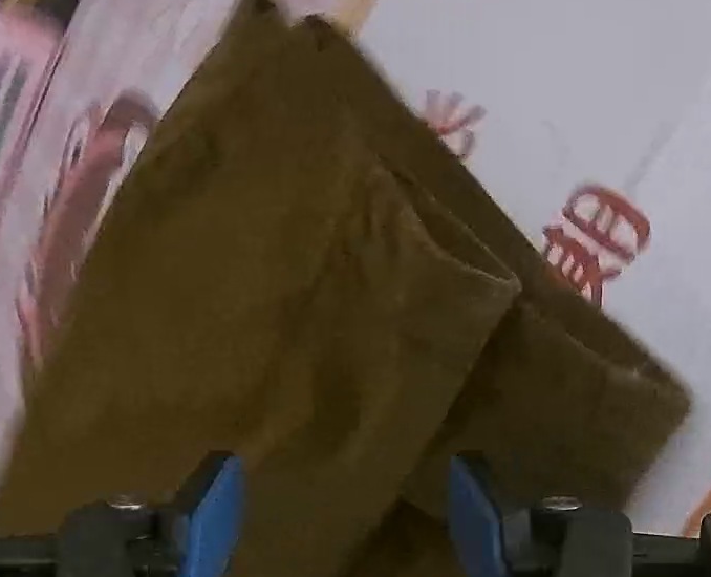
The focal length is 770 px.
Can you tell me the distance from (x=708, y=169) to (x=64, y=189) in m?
0.353

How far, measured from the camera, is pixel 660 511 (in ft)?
0.494

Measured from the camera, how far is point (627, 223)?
169 mm

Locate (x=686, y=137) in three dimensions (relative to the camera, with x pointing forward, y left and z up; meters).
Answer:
(0.160, -0.073, 0.033)

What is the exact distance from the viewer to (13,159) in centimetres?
50.1

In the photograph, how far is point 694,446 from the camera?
0.486 ft

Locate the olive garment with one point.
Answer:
(321, 256)

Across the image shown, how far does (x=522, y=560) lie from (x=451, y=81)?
155 millimetres

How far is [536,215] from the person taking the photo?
187 millimetres

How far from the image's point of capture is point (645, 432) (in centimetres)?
15.5

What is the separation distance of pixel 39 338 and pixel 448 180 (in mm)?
281

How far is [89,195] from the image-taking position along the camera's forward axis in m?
0.384

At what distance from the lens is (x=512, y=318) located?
7.01 inches

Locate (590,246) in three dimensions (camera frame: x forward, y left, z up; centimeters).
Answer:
(17.4, -5.4, 1.0)

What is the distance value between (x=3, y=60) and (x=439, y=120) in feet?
1.348
